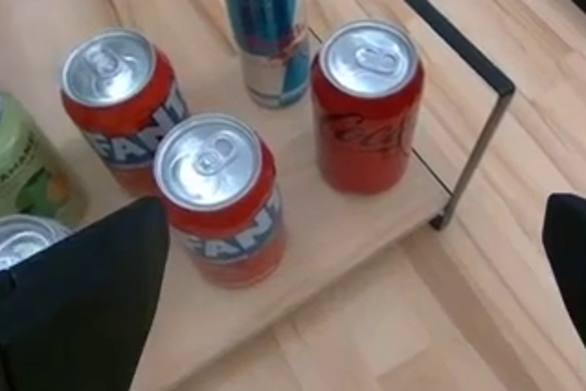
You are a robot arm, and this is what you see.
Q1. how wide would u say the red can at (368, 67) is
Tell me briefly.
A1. The physical width of the red can at (368, 67) comes out to 5.9cm.

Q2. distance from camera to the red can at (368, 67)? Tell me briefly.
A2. The estimated depth of the red can at (368, 67) from the camera is 33.0cm.

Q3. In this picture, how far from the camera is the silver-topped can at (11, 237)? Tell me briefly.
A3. The depth of the silver-topped can at (11, 237) is 28.7cm.

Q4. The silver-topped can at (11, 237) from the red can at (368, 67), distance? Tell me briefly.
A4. Straight-line distance, the silver-topped can at (11, 237) to the red can at (368, 67): 20.1cm.

